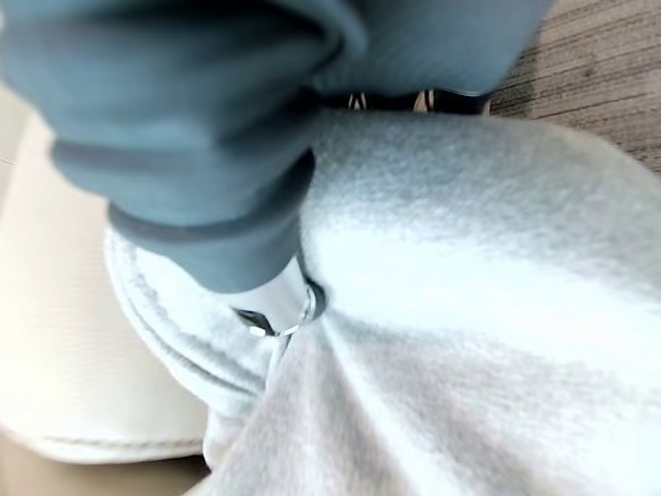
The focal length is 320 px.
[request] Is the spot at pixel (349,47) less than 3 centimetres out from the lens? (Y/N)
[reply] N.
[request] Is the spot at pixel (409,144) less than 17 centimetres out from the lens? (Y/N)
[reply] Y.
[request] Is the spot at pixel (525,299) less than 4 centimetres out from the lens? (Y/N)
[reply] N.
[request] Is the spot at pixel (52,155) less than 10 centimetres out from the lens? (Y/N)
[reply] Y.
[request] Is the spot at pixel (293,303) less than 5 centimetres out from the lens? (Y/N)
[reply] N.
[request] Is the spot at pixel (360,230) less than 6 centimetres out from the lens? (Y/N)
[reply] N.
